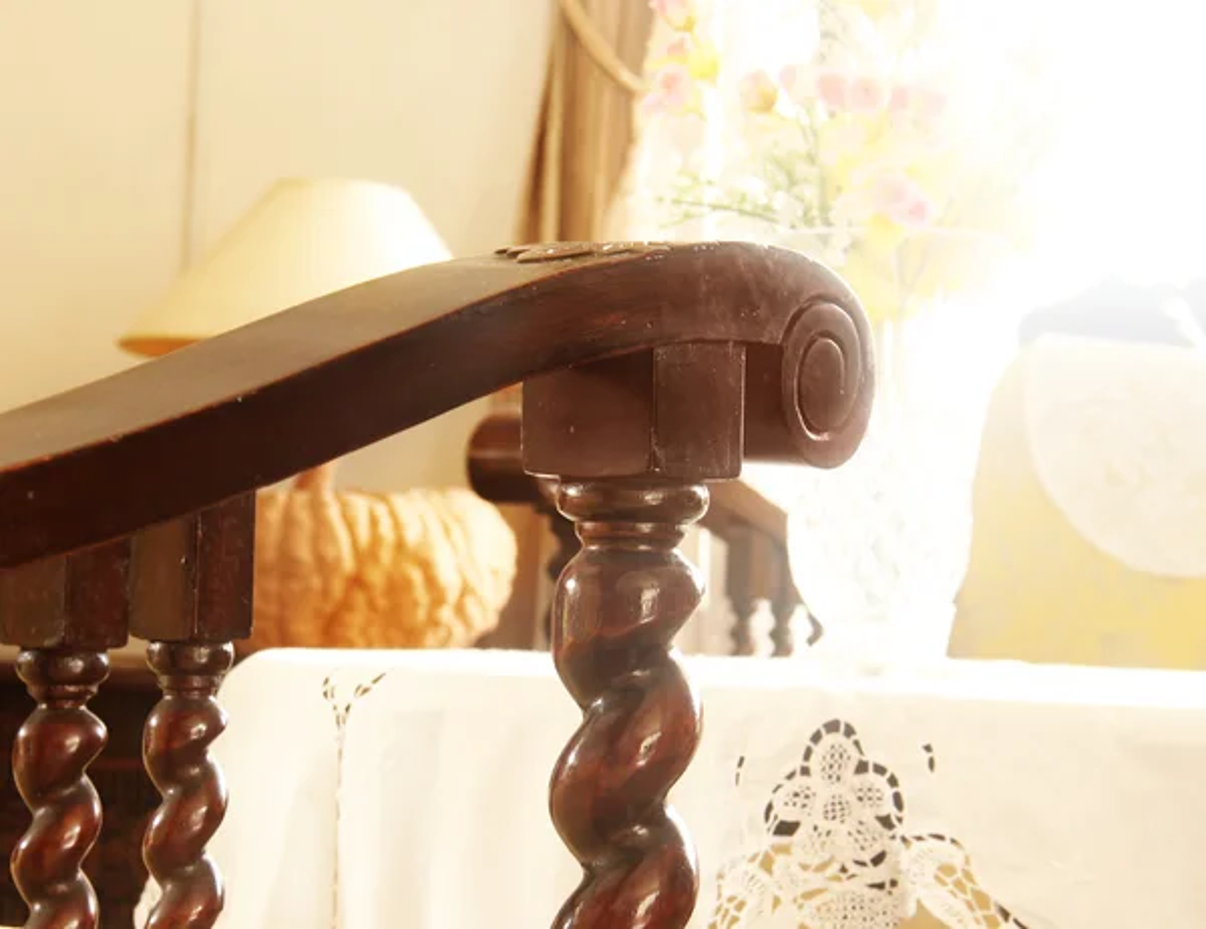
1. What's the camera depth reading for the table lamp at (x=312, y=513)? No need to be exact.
1.9 m
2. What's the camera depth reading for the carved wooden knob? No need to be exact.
1.1 m
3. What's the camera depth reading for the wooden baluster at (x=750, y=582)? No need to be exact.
2.3 m
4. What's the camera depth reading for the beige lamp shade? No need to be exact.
2.2 m
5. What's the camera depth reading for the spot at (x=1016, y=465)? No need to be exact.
2.2 m
